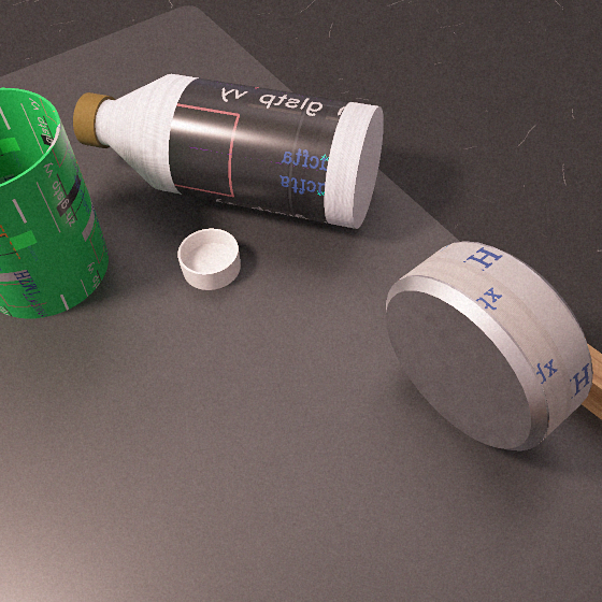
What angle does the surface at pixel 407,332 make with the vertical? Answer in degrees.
0°
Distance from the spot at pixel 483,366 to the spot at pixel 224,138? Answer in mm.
178 millimeters
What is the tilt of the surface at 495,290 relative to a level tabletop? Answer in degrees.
3°
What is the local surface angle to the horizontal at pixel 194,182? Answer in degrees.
87°
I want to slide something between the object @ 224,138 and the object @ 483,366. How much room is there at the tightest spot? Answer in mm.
59 millimeters
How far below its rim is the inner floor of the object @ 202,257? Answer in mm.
10 millimeters
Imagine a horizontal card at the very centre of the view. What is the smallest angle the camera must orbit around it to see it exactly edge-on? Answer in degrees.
53°
